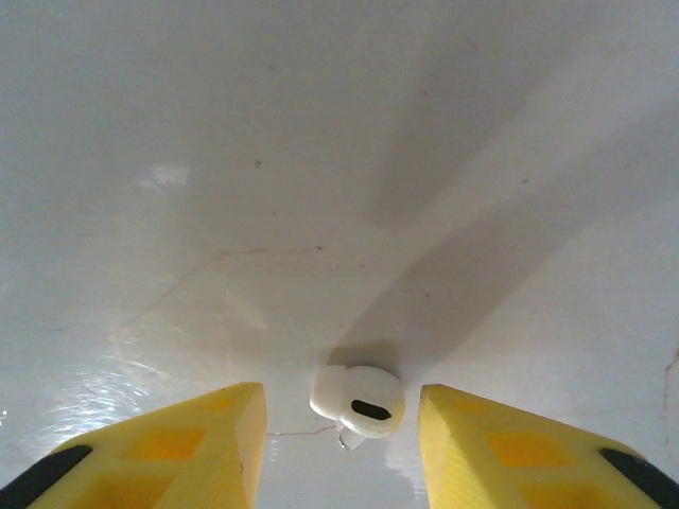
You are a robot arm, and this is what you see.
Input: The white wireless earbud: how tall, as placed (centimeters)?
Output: It's 1.5 cm tall.
